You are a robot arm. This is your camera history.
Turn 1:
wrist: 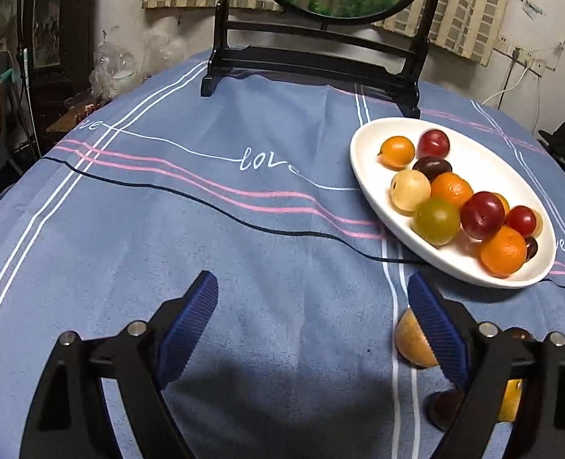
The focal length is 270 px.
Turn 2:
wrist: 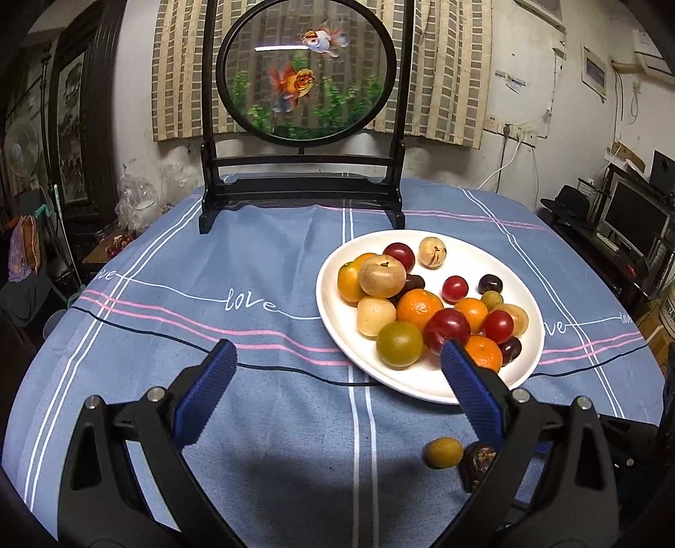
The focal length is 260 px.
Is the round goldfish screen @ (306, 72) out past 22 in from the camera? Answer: No
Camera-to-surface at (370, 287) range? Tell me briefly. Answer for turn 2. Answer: Maybe 8.7 in.
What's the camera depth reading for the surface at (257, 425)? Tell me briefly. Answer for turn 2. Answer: Close to 6.4 in.
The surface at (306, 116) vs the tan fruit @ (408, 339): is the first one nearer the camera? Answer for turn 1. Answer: No
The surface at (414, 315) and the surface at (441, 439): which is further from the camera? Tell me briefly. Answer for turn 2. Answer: Looks like the surface at (414, 315).
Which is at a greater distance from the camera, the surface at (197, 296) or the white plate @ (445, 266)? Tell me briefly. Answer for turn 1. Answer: The white plate @ (445, 266) lies farther out.
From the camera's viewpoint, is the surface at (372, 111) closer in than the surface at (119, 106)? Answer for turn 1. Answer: No
